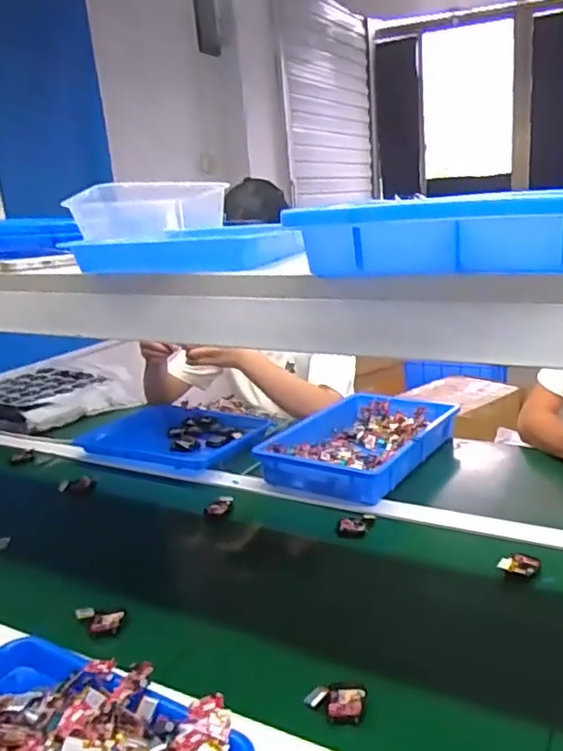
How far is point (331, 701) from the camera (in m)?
0.588
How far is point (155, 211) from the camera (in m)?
0.674
